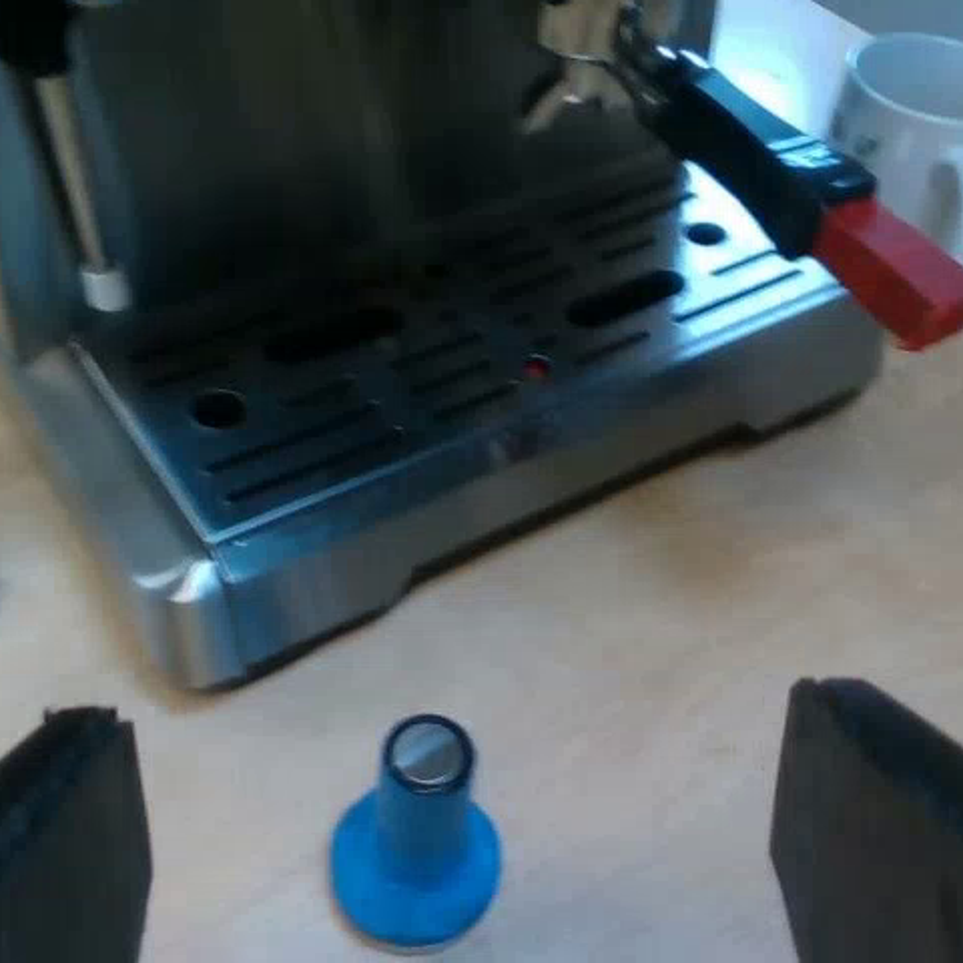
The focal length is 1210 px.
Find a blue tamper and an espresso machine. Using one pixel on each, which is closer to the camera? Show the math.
Blue tamper: at (414, 847), depth: about 32.4 cm
Espresso machine: at (342, 289), depth: about 46.6 cm
Depths: 32.4 < 46.6
Closer to the camera: blue tamper
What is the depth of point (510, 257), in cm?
48.7
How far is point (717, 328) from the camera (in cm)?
46.2
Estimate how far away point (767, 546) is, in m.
0.464
